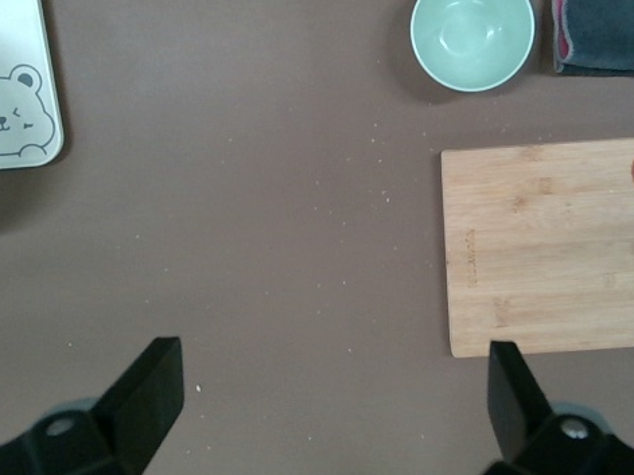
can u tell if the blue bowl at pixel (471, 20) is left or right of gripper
right

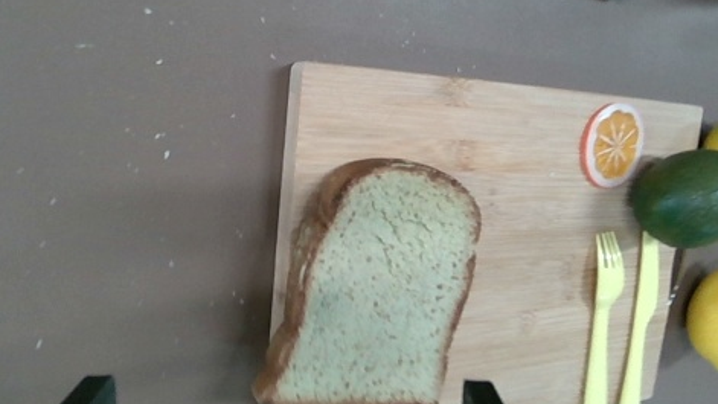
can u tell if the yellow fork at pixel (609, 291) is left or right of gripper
right

